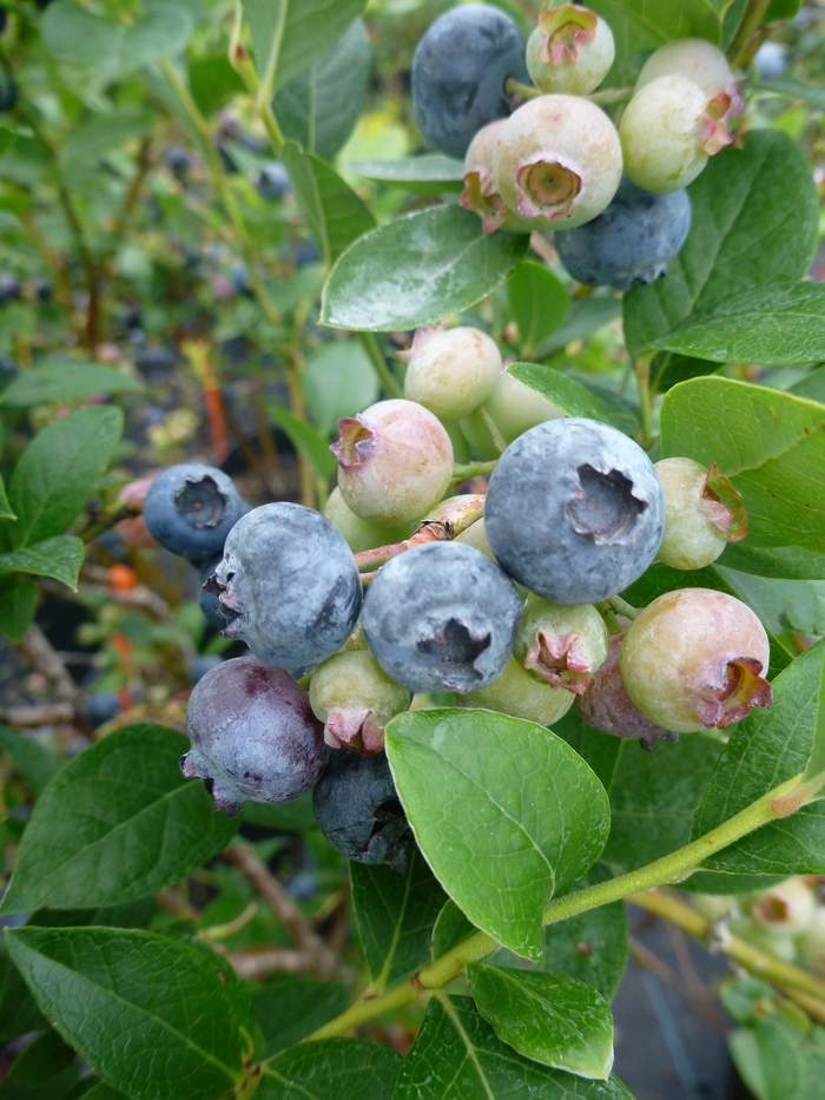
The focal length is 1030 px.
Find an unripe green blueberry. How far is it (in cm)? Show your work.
Location: (695, 660)
Endpoints: (621, 657), (767, 663)
Size in the image = √((767 - 621)² + (663 - 657)²) = 146 px
True size ≈ 1.3 cm
Depth = focal length × true size / size in the image = 1030 × 1.3 / 146 = 9.2 cm
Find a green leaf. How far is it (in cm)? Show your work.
Location: (496, 814)
Endpoints: (428, 710), (539, 957)
Size in the image = √((539 - 428)² + (957 - 710)²) = 271 px
True size ≈ 2.4 cm
Depth = focal length × true size / size in the image = 1030 × 2.4 / 271 = 9.1 cm
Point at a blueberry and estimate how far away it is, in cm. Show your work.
Location: (574, 512)
Endpoints: (553, 420), (595, 601)
Size in the image = √((595 - 553)² + (601 - 420)²) = 186 px
True size ≈ 1.6 cm
Depth = focal length × true size / size in the image = 1030 × 1.6 / 186 = 8.9 cm
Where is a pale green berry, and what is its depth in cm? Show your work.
Location: (521, 697)
Endpoints: (459, 696), (572, 704)
Size in the image = √((572 - 459)² + (704 - 696)²) = 113 px
True size ≈ 1.1 cm
Depth = focal length × true size / size in the image = 1030 × 1.1 / 113 = 10.0 cm
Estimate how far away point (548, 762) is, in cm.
9.6
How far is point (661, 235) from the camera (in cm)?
12.4
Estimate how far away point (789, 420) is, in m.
0.088
